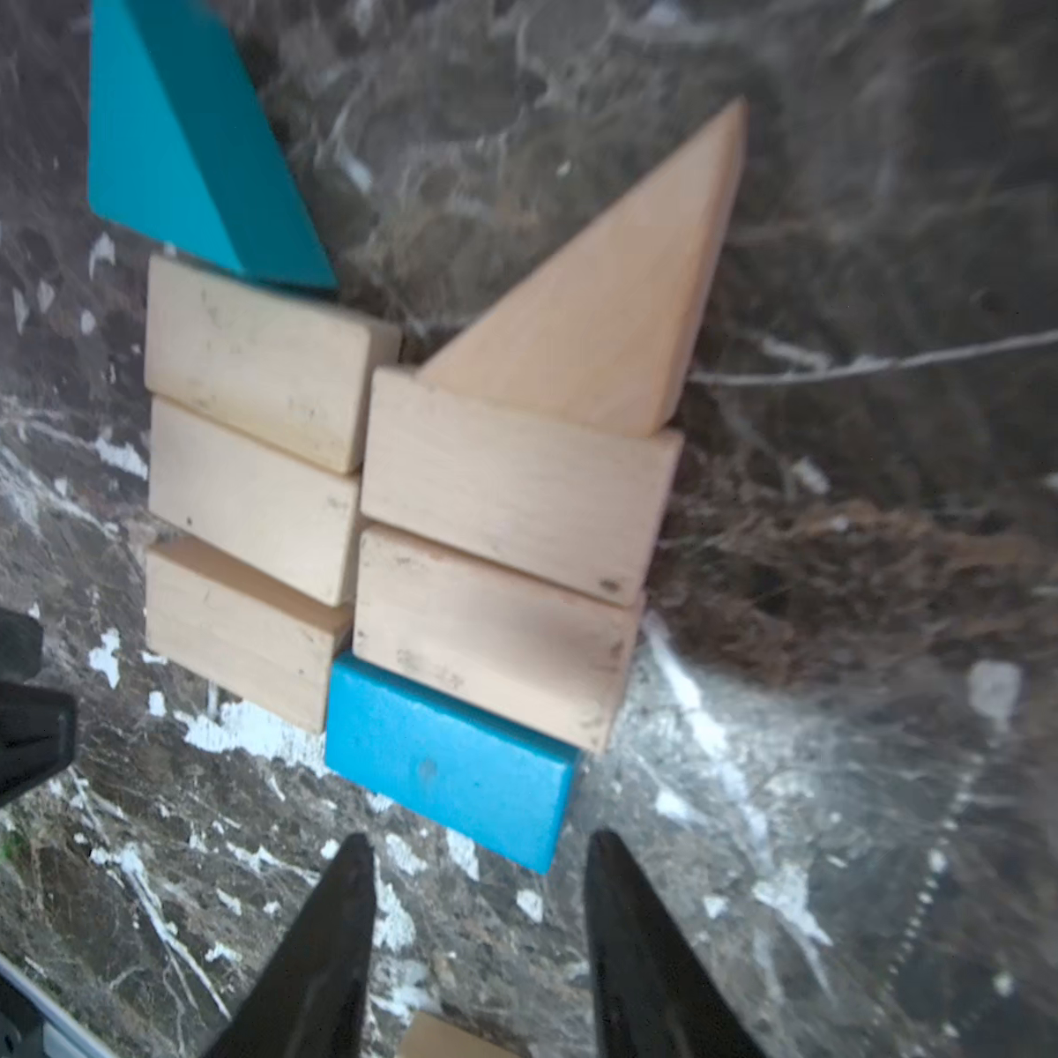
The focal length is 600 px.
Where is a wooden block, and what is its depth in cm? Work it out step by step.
Pixel: (369, 548)
Opposite edges: (356, 597), (625, 685)
Size in pixels = √((625 - 356)² + (685 - 597)²) = 283 px
Actual size ≈ 6.1 cm
Depth = focal length · actual size / size in pixels = 600 · 6.1 / 283 = 12.9 cm
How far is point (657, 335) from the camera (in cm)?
8.3
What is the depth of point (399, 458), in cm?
12.2
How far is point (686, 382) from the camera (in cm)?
11.0
